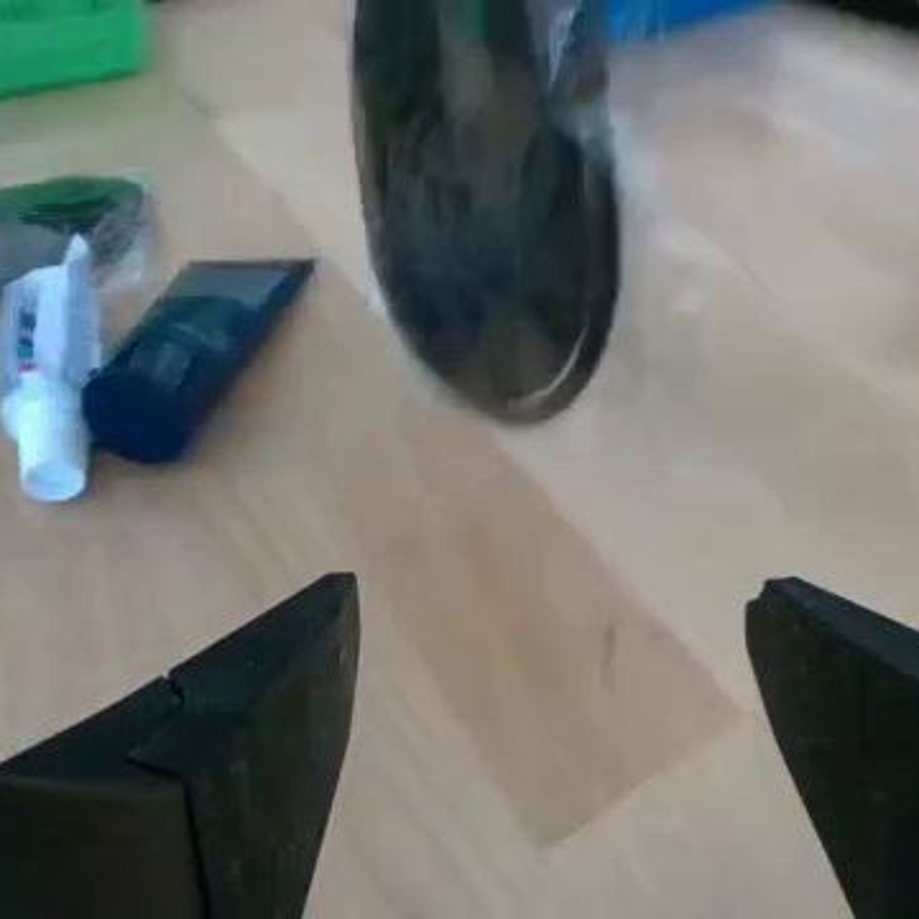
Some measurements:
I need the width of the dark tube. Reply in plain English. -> Maybe 3.1 centimeters.
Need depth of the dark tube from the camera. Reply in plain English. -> 22.0 centimeters, roughly.
